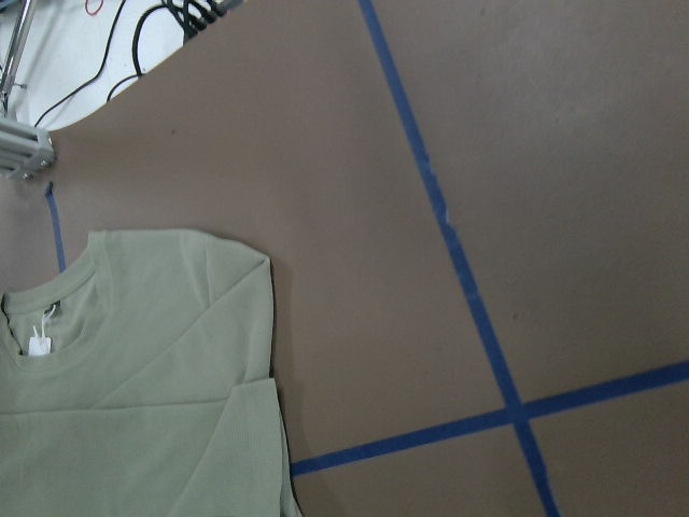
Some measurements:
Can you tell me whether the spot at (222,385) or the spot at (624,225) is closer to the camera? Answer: The spot at (624,225).
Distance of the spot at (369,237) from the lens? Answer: Around 37.2 cm.
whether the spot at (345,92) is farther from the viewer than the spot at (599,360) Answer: Yes.
